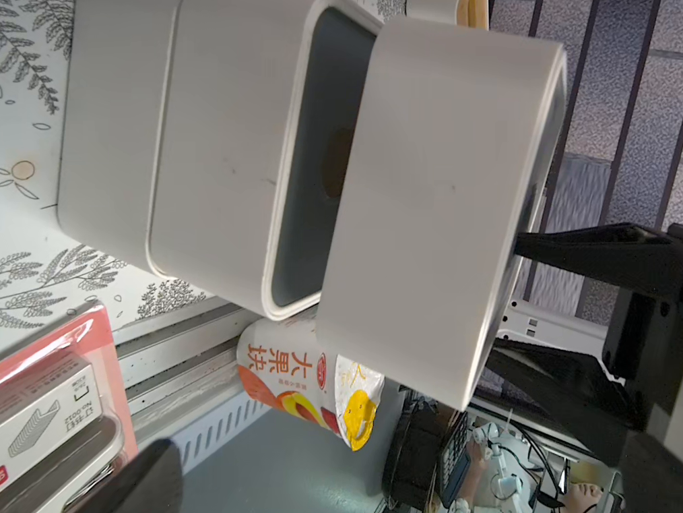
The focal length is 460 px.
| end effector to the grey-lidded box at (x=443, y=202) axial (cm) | 6.8 |
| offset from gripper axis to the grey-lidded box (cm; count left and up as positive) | -1.5, 2.1 |
